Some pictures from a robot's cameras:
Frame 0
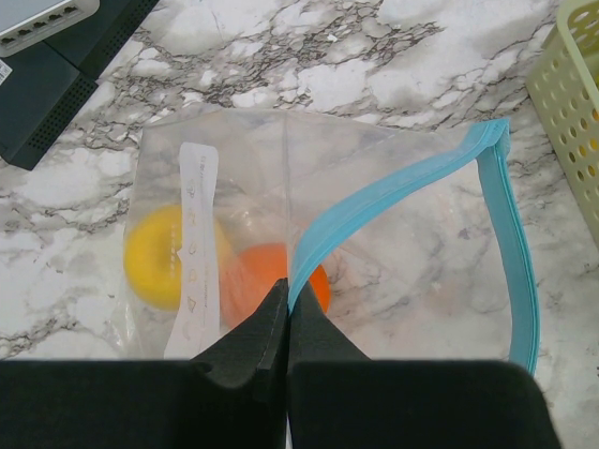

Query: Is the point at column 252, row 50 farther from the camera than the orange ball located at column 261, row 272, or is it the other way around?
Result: point at column 252, row 50
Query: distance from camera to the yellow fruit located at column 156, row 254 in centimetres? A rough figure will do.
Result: 28
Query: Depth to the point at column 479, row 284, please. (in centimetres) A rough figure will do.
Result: 32
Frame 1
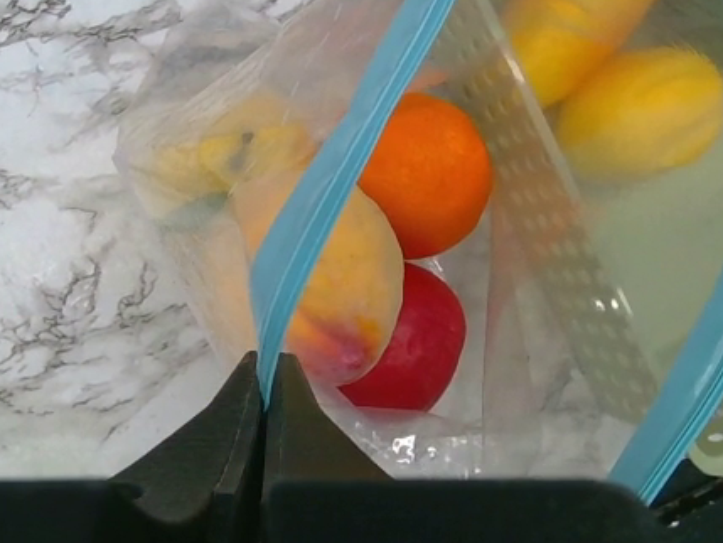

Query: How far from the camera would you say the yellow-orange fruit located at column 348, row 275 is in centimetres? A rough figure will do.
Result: 21
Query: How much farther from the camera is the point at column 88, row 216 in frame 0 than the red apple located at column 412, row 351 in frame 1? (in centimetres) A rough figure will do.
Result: 8
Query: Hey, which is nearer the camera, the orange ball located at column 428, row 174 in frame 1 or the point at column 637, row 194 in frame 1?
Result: orange ball located at column 428, row 174 in frame 1
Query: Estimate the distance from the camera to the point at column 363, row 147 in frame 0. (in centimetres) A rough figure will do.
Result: 34
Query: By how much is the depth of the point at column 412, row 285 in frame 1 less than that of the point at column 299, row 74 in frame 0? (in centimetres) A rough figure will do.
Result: 6
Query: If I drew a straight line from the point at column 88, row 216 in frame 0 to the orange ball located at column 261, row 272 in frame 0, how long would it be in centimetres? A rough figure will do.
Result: 20
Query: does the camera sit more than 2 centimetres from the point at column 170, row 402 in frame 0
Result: Yes
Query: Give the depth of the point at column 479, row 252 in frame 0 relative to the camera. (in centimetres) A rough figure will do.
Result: 32
